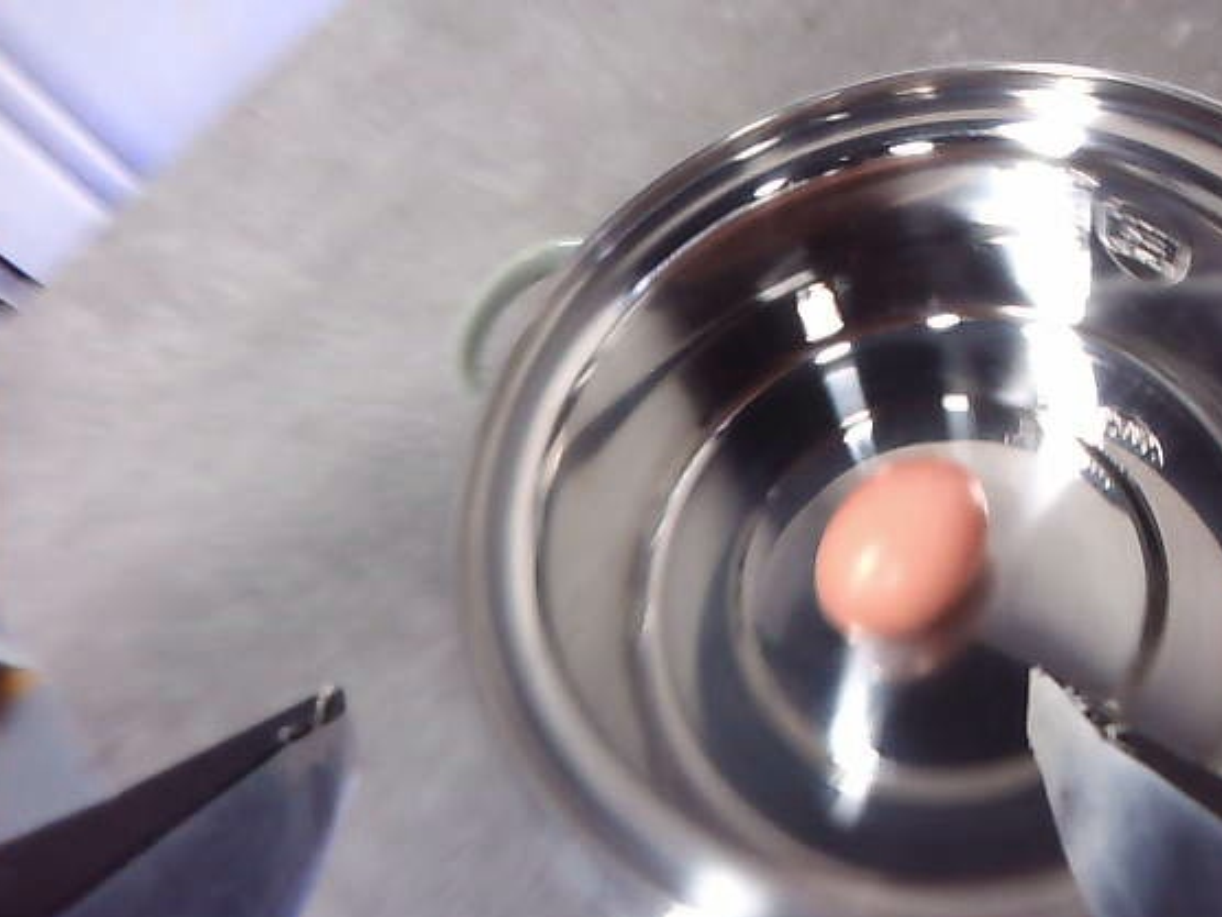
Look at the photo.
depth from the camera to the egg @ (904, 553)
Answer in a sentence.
Along the camera's viewing axis, the egg @ (904, 553) is 27.4 cm out.

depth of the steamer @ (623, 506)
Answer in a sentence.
Along the camera's viewing axis, the steamer @ (623, 506) is 30.2 cm out.

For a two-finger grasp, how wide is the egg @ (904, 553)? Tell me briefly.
The estimated width of the egg @ (904, 553) is 4.8 cm.

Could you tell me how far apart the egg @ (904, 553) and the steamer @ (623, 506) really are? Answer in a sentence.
The straight-line distance between the egg @ (904, 553) and the steamer @ (623, 506) is 8.6 cm.

